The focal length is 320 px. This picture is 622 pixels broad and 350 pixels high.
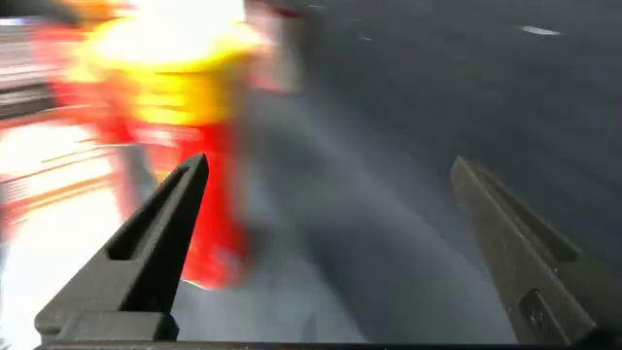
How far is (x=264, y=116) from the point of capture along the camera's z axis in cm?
53.3

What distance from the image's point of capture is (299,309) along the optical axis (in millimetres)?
293

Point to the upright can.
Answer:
(185, 126)

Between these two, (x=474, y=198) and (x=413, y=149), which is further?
(x=413, y=149)

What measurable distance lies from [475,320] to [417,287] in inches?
2.32

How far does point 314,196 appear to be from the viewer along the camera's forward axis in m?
0.401

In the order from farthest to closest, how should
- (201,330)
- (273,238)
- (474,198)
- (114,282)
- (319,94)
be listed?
(319,94), (273,238), (201,330), (474,198), (114,282)

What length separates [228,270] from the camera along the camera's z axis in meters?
0.314

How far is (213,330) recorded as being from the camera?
27.0 centimetres

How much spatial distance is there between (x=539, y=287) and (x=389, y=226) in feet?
1.025

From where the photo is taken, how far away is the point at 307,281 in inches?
12.42

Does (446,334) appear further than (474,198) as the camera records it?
Yes

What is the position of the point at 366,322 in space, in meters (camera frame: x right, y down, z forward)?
(0.054, 0.134, 0.292)

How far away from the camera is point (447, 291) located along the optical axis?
12.87 inches

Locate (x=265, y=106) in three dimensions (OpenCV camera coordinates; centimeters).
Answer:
(-7.3, -12.0, 55.7)

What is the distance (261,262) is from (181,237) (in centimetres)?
24.0

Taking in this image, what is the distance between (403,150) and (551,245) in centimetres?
35.6

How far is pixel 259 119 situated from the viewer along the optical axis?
0.523 meters
